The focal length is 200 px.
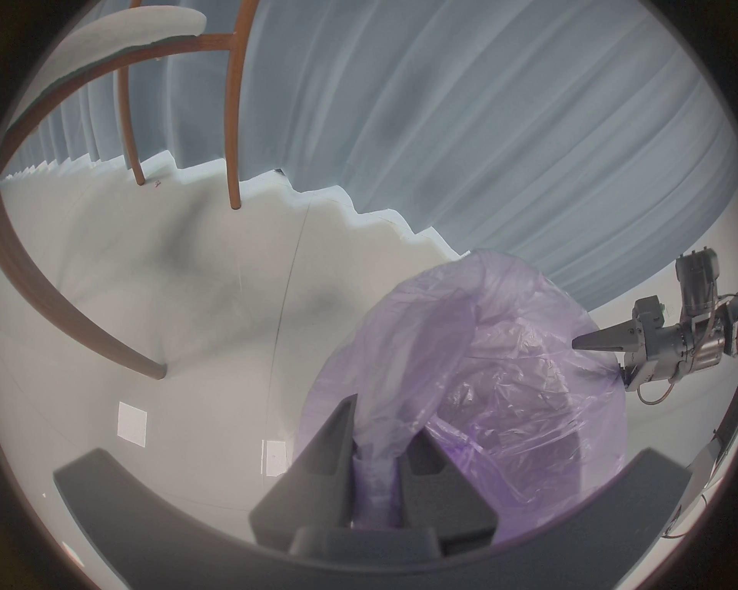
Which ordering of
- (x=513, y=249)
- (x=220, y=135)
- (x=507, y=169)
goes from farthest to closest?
(x=513, y=249) > (x=507, y=169) > (x=220, y=135)

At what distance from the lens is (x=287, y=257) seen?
0.450m

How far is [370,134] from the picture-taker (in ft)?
1.405

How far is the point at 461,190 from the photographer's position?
494 millimetres

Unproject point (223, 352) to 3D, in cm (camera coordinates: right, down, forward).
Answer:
(-26.6, 10.5, 30.9)

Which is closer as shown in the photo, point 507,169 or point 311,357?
point 311,357

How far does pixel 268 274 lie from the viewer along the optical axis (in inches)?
16.20

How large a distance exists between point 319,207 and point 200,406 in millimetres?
573

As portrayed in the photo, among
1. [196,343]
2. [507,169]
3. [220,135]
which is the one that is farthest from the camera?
[507,169]

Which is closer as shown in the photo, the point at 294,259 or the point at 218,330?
the point at 218,330

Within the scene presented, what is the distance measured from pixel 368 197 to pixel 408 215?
0.184 metres

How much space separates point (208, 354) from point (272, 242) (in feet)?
0.934

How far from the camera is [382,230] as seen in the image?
0.642m

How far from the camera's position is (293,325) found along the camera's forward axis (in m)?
0.392

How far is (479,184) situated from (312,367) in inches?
27.94

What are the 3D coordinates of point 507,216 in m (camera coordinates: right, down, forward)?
(0.458, -0.259, 0.549)

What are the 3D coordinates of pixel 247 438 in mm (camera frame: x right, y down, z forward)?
(-209, 248, 265)

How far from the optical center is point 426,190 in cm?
56.1

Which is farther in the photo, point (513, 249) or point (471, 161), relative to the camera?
point (513, 249)

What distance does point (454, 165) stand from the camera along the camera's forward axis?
469mm

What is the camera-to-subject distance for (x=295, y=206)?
52.4 centimetres

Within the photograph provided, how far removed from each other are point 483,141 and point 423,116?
0.640 feet

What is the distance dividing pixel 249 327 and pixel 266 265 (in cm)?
14.4
